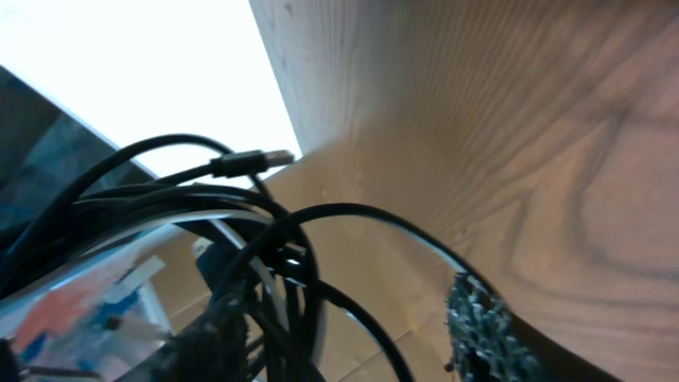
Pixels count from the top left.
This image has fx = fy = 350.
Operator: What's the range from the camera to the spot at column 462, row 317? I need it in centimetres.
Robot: 8 centimetres
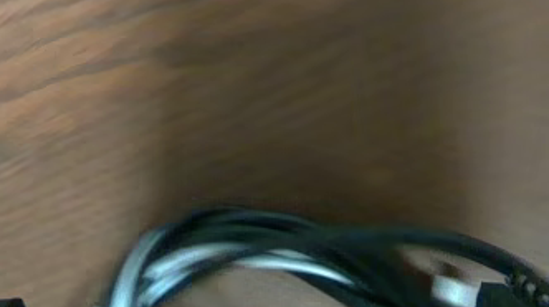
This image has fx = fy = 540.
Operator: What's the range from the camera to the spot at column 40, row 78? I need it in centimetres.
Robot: 18 centimetres
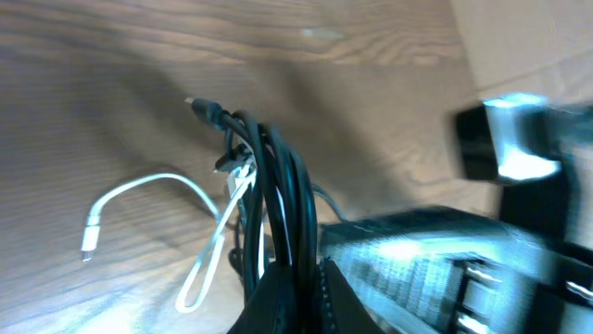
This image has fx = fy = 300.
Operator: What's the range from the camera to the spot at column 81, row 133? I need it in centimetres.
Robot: 23 centimetres
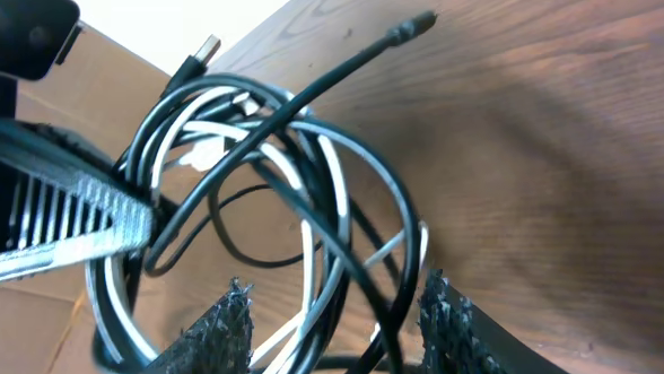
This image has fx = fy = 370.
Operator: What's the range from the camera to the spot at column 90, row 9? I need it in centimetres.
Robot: 81 centimetres
